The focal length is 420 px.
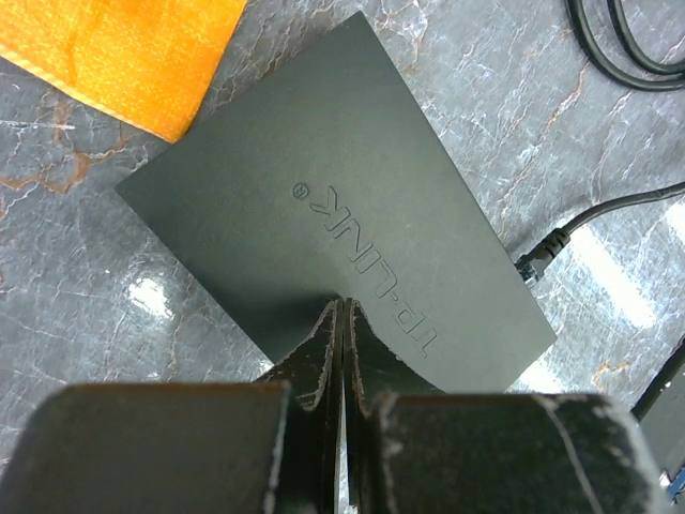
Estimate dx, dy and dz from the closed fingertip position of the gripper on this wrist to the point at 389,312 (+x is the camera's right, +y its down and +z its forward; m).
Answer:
(0.017, 0.002, 0.011)

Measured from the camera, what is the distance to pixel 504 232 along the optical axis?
202 millimetres

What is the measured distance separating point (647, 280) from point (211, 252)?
238 millimetres

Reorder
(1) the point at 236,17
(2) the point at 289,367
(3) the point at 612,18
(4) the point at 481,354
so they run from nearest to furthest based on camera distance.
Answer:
(2) the point at 289,367 → (1) the point at 236,17 → (4) the point at 481,354 → (3) the point at 612,18

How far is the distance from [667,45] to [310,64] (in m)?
0.201

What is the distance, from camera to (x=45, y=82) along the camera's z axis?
0.448ft

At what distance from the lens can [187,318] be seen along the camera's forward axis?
16.2 centimetres

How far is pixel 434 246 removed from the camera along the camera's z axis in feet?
0.530

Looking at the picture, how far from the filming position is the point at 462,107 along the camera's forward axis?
0.607ft

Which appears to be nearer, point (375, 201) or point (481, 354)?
point (375, 201)

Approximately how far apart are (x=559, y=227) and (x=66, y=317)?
0.687ft

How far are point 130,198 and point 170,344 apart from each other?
61mm

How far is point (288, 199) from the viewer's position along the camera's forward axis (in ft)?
0.469

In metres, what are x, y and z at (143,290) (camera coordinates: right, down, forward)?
(-0.076, 0.012, 0.155)

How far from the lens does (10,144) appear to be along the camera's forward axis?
13.6 centimetres

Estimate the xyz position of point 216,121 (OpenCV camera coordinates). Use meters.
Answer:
(-0.042, -0.044, 0.133)

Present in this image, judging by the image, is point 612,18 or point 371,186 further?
point 612,18

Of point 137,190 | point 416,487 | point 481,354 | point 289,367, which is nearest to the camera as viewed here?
point 416,487

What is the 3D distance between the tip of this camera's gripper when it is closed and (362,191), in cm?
4.3

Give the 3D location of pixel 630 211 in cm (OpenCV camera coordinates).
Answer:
(15.3, -2.6, 22.6)

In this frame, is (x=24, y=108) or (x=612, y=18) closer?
(x=24, y=108)

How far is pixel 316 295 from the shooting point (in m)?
0.151

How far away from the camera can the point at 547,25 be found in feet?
0.631

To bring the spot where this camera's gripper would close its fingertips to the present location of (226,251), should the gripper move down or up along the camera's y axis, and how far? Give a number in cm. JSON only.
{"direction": "up", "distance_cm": 2.1}

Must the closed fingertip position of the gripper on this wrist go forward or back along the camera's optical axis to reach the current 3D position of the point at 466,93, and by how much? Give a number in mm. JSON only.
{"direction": "forward", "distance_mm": 35}

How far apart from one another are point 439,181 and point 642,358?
187mm

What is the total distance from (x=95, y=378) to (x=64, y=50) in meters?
0.113
